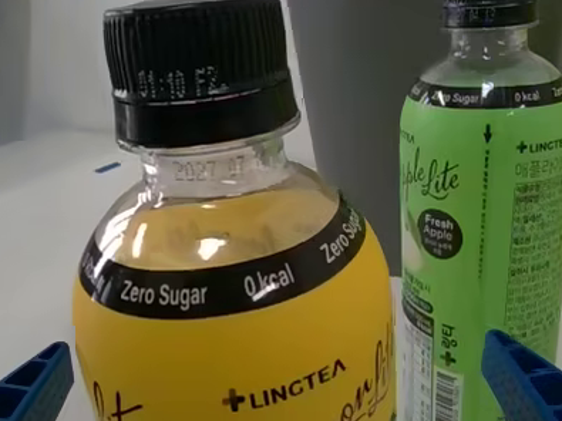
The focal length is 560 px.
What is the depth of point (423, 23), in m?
0.318
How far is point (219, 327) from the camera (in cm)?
8.5
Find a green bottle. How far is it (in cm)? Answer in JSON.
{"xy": [490, 152], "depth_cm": 18.1}
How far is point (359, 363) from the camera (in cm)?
9.4
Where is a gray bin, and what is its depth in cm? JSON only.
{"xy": [362, 23], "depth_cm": 33.5}
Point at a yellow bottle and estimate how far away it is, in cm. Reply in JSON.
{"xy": [236, 352], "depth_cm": 8.5}
